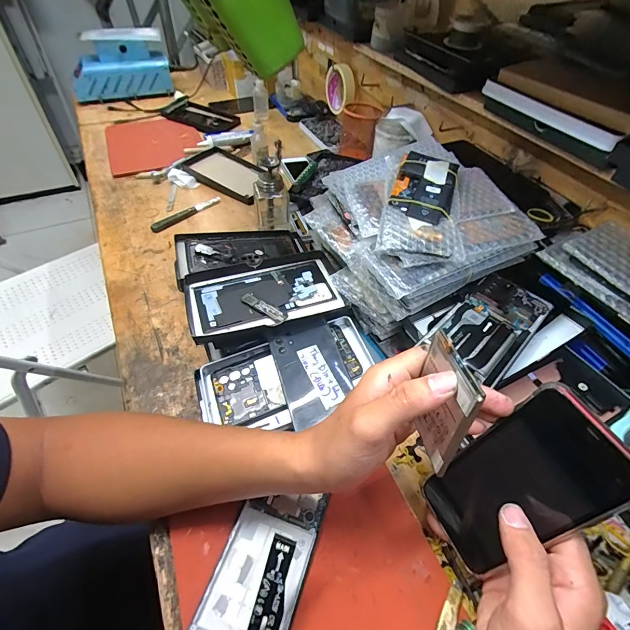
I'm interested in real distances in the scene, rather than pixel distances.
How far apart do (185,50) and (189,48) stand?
3.1cm

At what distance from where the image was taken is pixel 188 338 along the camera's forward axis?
0.449m

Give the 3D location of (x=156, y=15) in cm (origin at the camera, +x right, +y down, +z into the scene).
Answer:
(-51.7, -97.5, 117.0)

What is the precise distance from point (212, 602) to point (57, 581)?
0.275 metres

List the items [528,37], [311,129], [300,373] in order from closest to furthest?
[300,373] < [528,37] < [311,129]

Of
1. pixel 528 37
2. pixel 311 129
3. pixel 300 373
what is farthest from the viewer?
pixel 311 129

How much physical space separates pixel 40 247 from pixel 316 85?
1.345m

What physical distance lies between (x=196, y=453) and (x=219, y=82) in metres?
1.039

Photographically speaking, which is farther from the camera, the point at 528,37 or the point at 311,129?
the point at 311,129

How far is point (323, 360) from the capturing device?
0.388m

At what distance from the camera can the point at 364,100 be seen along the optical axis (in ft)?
2.378

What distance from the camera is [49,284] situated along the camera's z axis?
2.861 ft

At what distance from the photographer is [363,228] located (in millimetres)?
384

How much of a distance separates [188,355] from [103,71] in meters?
0.807

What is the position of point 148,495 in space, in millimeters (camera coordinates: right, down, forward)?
(-129, 140, 278)

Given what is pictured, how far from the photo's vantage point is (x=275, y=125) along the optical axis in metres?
0.882

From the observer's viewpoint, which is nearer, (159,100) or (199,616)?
(199,616)

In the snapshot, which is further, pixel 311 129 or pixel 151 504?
pixel 311 129

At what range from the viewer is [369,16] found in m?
0.596

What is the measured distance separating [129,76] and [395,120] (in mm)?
668

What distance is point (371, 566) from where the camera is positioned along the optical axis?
0.301m

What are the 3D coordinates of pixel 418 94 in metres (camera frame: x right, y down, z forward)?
(0.180, -0.385, 0.626)

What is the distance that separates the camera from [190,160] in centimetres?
69.8
